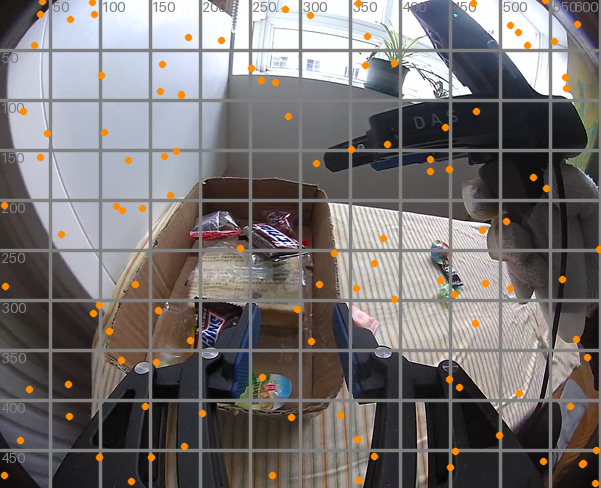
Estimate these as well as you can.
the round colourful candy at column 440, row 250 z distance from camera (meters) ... 0.30
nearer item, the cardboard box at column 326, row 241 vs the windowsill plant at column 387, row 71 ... cardboard box
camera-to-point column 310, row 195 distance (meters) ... 0.30
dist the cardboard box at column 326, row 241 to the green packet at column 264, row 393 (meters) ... 0.15
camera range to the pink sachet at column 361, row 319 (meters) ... 0.22
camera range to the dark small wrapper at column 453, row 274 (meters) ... 0.28
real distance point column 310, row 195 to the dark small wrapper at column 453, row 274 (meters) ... 0.24
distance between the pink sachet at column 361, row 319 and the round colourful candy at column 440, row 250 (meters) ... 0.18
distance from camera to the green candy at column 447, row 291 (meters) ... 0.26
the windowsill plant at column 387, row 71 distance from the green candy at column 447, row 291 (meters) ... 0.67
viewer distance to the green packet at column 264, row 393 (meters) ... 0.14
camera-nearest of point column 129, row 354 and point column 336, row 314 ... point column 336, row 314
